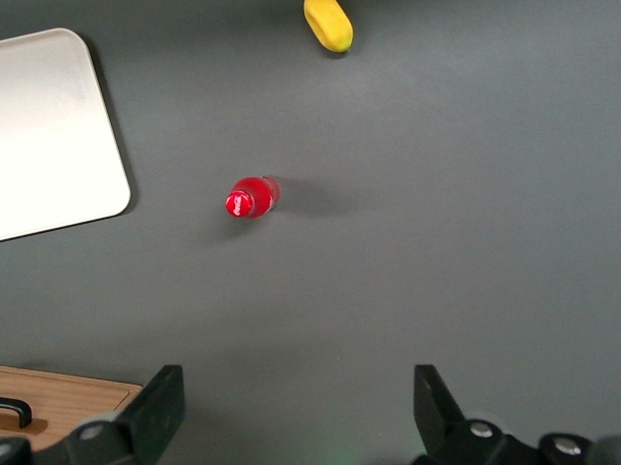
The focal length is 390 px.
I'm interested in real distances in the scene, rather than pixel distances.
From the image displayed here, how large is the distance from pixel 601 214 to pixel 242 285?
0.572 metres

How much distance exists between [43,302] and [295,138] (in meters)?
0.481

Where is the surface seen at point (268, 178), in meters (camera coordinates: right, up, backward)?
(-0.062, 0.080, -0.584)

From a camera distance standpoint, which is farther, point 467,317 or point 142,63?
point 467,317

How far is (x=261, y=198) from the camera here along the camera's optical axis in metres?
0.485

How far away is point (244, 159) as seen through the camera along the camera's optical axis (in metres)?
0.598

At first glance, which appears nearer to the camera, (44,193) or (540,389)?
(44,193)

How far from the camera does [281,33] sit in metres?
0.570

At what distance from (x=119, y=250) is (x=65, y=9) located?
357 millimetres

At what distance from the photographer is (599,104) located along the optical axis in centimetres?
56.8

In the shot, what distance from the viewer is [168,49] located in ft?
1.888

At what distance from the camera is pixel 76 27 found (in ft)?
1.882

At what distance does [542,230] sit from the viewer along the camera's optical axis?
0.601 meters

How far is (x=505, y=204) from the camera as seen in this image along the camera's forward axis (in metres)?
0.596

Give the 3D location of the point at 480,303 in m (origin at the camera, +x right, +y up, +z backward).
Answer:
(0.274, -0.115, -0.625)

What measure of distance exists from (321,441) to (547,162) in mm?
583

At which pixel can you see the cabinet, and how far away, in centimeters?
[60, 395], 60.1 centimeters
